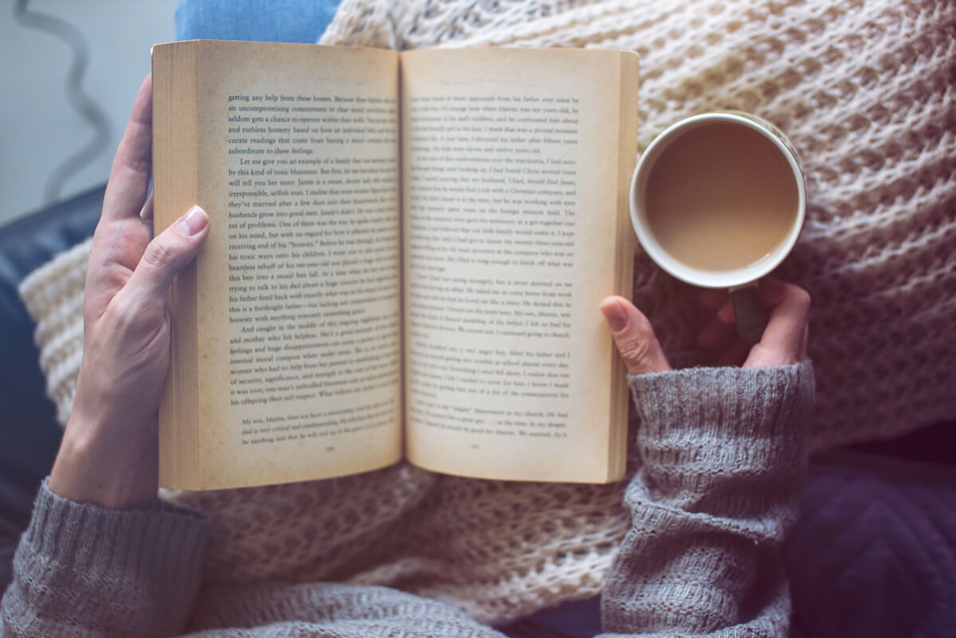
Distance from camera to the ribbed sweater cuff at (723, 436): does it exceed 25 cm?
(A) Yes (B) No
(A)

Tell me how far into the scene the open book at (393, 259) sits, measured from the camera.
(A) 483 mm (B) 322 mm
(A)

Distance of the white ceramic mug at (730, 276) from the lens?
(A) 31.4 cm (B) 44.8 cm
(B)

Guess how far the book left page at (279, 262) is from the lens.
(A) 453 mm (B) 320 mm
(A)

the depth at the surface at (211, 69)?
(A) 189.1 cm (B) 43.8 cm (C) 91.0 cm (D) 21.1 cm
(B)

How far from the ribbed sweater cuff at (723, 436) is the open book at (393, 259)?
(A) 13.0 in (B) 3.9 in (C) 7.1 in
(C)

